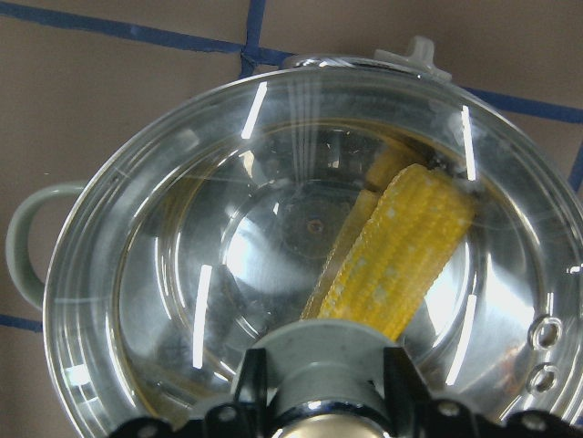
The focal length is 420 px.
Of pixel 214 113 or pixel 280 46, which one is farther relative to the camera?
pixel 280 46

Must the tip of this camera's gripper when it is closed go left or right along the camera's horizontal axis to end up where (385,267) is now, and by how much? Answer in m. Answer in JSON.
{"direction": "right", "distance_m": 0.036}

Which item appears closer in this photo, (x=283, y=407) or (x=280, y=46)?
(x=283, y=407)

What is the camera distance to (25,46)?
0.933 feet

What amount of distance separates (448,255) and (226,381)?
15.8 centimetres

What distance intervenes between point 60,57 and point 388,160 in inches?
9.11

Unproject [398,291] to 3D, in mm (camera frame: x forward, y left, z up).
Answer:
(225, -54, -40)

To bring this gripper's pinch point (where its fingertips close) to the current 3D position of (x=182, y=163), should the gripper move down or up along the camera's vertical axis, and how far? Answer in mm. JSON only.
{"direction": "up", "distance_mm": 83}

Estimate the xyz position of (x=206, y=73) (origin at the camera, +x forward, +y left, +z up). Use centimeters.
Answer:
(28.6, 6.2, 9.7)

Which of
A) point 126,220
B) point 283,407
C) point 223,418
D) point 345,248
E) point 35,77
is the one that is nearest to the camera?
point 223,418

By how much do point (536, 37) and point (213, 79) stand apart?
21.6cm

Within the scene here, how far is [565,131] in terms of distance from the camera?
0.950ft

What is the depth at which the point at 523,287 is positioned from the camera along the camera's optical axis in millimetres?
210

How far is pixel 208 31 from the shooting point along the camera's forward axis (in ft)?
0.914

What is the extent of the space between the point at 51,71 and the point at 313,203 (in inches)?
7.97

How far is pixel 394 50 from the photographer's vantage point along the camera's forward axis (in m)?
0.278

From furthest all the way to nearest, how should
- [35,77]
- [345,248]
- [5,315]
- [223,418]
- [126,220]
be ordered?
[5,315] > [35,77] > [345,248] > [126,220] > [223,418]

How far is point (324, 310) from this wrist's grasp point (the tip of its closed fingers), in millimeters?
89

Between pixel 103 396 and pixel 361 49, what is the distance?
251 millimetres

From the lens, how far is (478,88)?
0.284 meters

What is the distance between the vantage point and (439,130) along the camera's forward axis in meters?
0.184

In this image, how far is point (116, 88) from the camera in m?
0.290

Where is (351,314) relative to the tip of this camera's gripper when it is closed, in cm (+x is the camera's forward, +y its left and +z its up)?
(7.3, -1.9, 0.6)

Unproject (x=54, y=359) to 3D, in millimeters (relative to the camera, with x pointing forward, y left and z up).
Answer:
(190, 110, -65)

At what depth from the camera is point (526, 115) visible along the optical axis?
28.7 centimetres

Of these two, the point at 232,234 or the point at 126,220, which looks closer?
the point at 126,220

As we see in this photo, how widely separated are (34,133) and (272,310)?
0.212 meters
